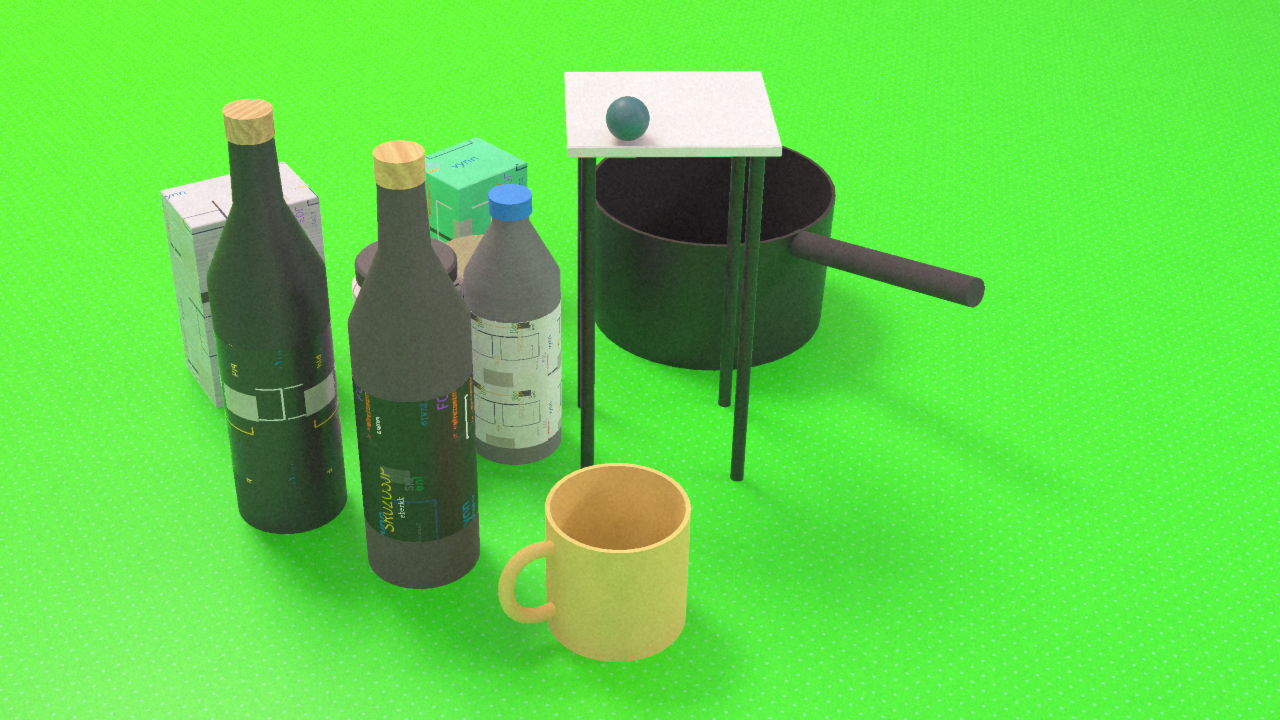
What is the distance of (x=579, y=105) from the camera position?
3.632 ft

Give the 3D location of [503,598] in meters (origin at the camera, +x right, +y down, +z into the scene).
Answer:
(-0.084, 0.147, 1.033)

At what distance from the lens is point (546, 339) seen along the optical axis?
3.871 ft

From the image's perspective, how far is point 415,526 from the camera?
3.545 ft

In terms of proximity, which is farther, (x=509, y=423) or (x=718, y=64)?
(x=718, y=64)

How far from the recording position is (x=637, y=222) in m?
1.458

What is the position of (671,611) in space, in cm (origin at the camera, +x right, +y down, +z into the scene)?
(2.0, 15.8, 105.4)

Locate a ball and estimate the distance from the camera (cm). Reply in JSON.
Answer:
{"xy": [627, 118], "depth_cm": 104.5}

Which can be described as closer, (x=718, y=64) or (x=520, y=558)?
(x=520, y=558)

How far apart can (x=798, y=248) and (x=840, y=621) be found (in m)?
0.323

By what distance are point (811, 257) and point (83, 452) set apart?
1.840 feet

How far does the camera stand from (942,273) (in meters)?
1.194

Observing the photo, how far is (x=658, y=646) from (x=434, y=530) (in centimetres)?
16.3

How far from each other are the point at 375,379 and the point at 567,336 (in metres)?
0.367

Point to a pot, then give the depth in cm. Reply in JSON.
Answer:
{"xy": [687, 280], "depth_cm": 129.2}

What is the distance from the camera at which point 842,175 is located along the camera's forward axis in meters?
1.632

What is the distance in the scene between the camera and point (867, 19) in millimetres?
1976

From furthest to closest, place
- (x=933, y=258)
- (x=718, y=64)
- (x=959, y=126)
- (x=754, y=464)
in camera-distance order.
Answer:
(x=718, y=64)
(x=959, y=126)
(x=933, y=258)
(x=754, y=464)

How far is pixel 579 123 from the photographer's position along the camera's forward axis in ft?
3.556
